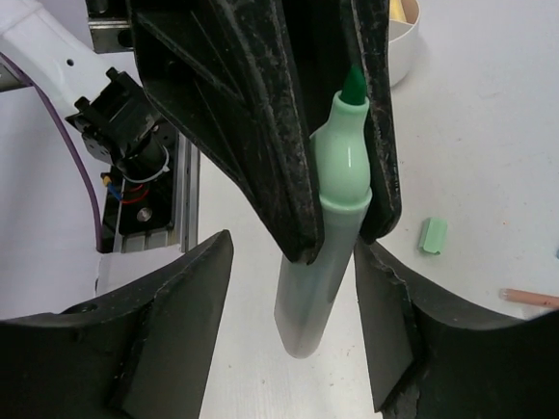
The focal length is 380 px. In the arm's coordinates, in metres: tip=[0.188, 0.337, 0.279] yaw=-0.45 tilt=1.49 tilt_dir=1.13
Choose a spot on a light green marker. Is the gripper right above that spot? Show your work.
Light green marker: pixel (306, 292)
Spot straight below the gripper: (292, 241)
Gap right in the image ≈ 0.009 m
Gap up in the image ≈ -0.031 m
Image right, in the arm's axes = (cos(yaw), sin(yaw)) = (cos(-0.45), sin(-0.45)) = (0.900, -0.435)
Image up, in the arm's axes = (-sin(yaw), cos(yaw)) = (0.435, 0.900)
Move = gap right · image right + gap up · image up = 0.009 · (0.900, -0.435) + (-0.031) · (0.435, 0.900) = (-0.005, -0.032) m
Goal = tip + move = (0.188, 0.337) + (-0.005, -0.032) = (0.183, 0.305) m
Distance to move = √((-0.005)² + (-0.032)²) = 0.032 m
Lined up (within 0.02 m)? 0.032 ≥ 0.02, so no
